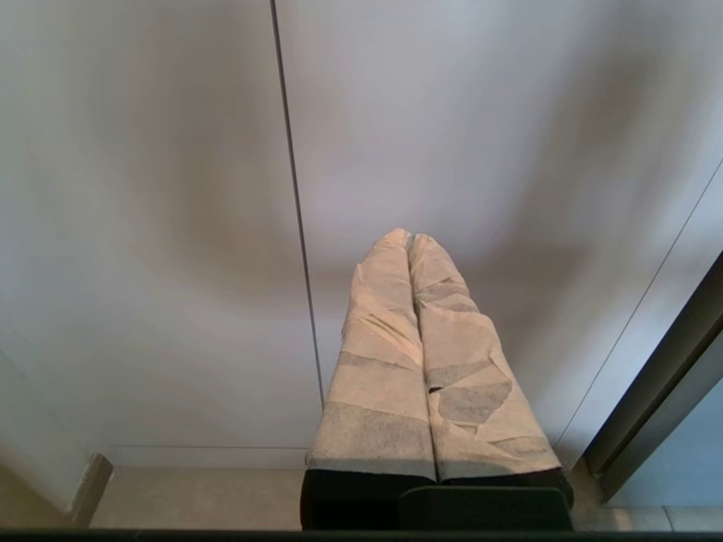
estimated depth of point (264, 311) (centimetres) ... 64.6
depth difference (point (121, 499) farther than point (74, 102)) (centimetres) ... 51.9
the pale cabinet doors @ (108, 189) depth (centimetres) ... 50.3
